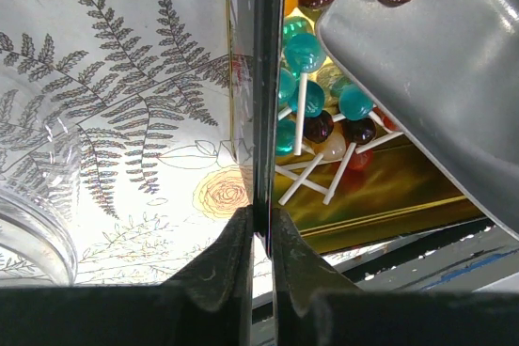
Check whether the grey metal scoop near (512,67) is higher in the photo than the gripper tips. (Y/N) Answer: Y.
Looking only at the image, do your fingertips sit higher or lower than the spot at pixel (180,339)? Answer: Higher.
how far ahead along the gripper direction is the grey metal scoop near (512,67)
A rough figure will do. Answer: Approximately 0.04m.
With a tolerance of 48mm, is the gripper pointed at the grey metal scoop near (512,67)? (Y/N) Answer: N.
